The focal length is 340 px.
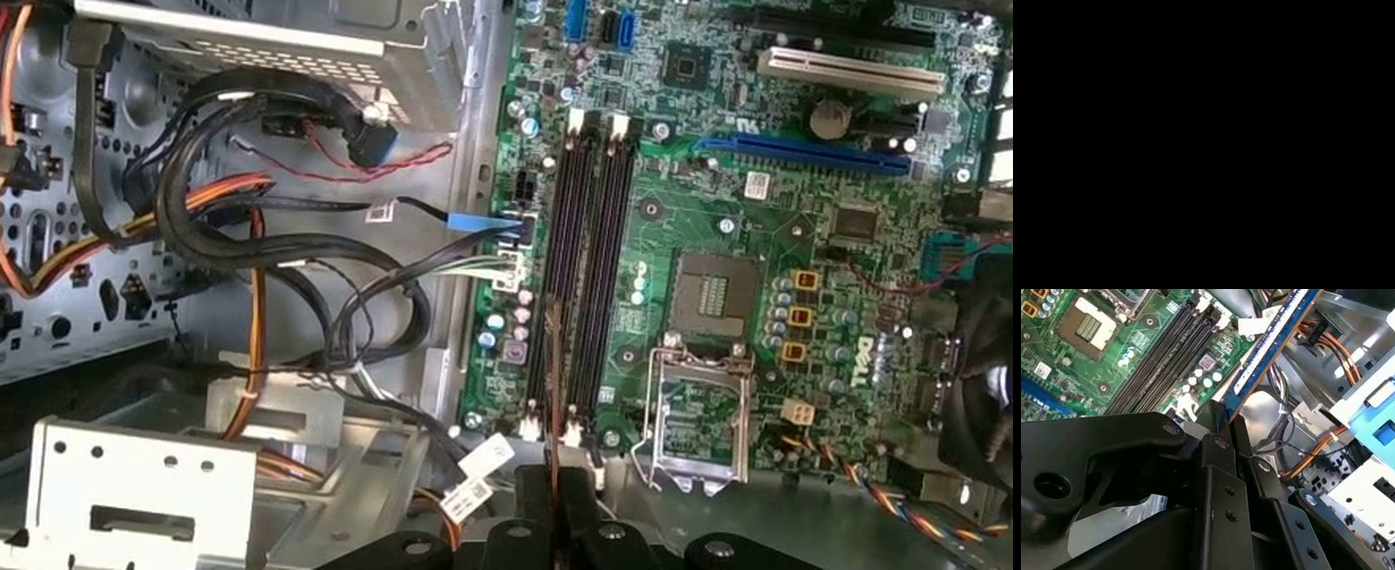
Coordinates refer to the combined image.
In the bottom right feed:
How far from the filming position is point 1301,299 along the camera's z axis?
14.3 cm

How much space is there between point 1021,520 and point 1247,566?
0.045 m

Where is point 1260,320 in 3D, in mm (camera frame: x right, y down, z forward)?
(40, -83, 261)

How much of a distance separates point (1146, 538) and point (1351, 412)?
0.434 feet

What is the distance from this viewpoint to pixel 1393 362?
15.5 cm

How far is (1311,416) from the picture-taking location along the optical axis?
0.929ft

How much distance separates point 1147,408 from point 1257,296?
13.7 cm

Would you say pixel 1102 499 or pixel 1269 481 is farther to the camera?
pixel 1269 481

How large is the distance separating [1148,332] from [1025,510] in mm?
250

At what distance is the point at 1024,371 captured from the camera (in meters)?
0.305

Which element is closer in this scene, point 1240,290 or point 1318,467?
point 1240,290

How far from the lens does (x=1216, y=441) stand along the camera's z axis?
0.125 m

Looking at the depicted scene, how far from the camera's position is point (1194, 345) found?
292 mm

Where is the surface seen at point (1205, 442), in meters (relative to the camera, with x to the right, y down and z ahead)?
(-0.001, 0.004, 0.119)

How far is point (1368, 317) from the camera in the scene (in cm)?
17.0

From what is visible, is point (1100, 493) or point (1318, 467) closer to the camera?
point (1100, 493)

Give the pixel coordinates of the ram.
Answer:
(1281, 326)

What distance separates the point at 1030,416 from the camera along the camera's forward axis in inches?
12.79
